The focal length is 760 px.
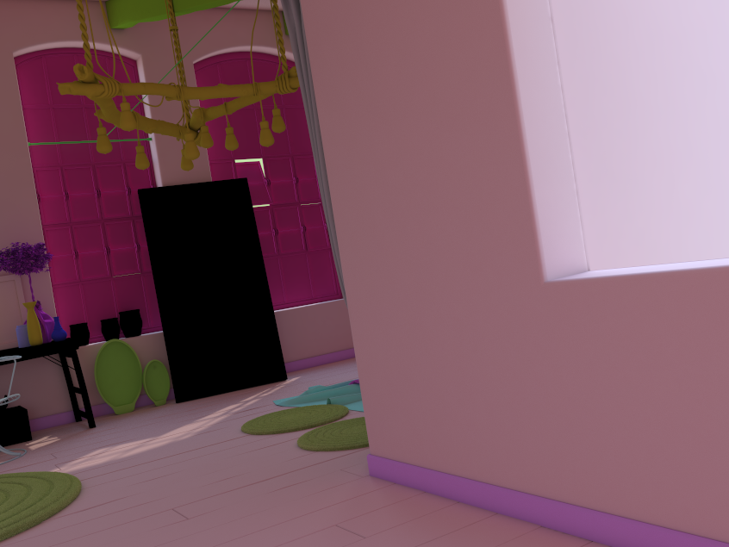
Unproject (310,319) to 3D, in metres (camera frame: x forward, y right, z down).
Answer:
(8.85, -0.62, 0.53)

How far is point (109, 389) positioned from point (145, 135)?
270cm

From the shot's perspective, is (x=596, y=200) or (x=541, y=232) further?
(x=596, y=200)

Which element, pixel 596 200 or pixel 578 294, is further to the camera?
pixel 596 200

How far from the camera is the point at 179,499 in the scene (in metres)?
4.06

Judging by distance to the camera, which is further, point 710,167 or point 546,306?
point 710,167

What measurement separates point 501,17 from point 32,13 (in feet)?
20.5

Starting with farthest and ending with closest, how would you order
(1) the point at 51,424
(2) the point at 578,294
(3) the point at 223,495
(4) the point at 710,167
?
(1) the point at 51,424
(3) the point at 223,495
(4) the point at 710,167
(2) the point at 578,294

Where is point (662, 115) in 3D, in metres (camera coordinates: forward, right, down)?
(3.25, 1.27, -0.67)

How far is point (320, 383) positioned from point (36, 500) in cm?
341

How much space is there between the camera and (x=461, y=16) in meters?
2.89

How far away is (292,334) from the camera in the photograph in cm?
871

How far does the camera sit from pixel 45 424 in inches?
287

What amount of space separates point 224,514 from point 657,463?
211 cm

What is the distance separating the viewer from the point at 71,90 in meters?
4.65

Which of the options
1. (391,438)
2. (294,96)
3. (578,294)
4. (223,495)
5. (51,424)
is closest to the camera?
(578,294)

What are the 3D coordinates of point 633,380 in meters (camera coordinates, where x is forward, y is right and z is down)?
(2.43, 0.87, 0.34)

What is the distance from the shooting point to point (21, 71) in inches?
300

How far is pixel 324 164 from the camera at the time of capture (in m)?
3.98

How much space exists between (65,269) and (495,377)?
587 cm

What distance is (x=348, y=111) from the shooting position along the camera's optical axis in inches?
144

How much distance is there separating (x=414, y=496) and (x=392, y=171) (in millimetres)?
1477

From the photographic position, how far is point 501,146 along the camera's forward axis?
2.80 meters
